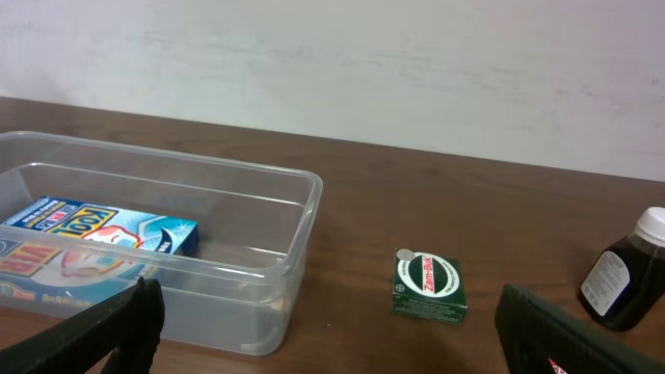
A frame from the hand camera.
Input: How far does the hand need to go straight ahead to be even with the bottle at <621, 289>, in inches? Leave out the unit.
Output: 6.0
Input: from the fingertips, is the green Zam-Buk box at <428, 286> under 12 inches away
True or false?
Output: true
Input: Are my fingertips within 5 inches of the white cap at <649, 229>? True or false?
Output: false
Input: Please report the left/right offset of the bottle at <621, 289> from the gripper. Give it in inches.
Output: right by 9.7
